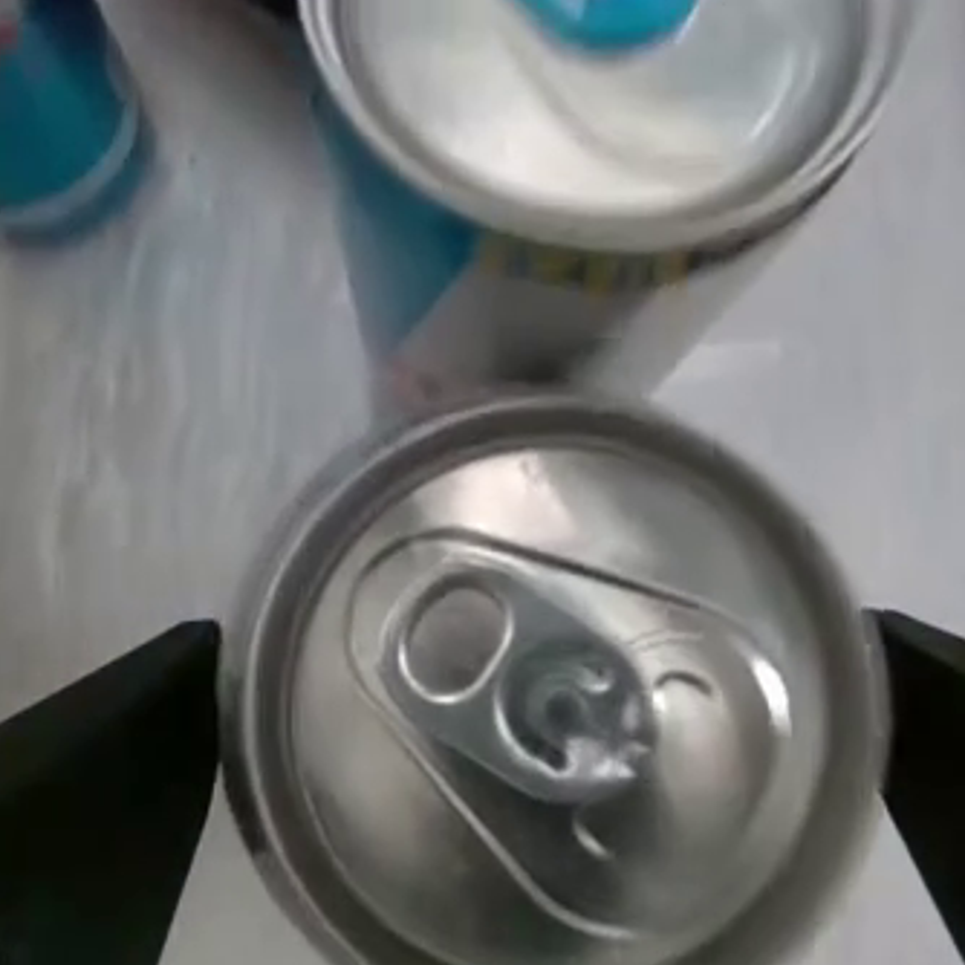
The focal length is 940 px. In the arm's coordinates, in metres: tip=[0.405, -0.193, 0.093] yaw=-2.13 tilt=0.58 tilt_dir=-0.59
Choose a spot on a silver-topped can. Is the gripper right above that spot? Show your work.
Silver-topped can: pixel (556, 694)
Going straight down, the gripper lands at: (533, 672)
Error right in the image: about -0.001 m
Error up in the image: about -0.003 m
Image right, in the arm's axes = (cos(yaw), sin(yaw)) = (cos(-2.13), sin(-2.13)) = (-0.531, -0.848)
Image up, in the arm's axes = (-sin(yaw), cos(yaw)) = (0.848, -0.531)
Move = error right * image right + error up * image up = -0.001 * (-0.531, -0.848) + (-0.003) * (0.848, -0.531) = (-0.002, 0.002) m
Goal = tip + move = (0.405, -0.193) + (-0.002, 0.002) = (0.403, -0.191) m
Length of the move = sqrt((-0.002)^2 + 0.002^2) = 0.003 m
Lined up (within 0.02 m)? 0.003 < 0.02, so yes
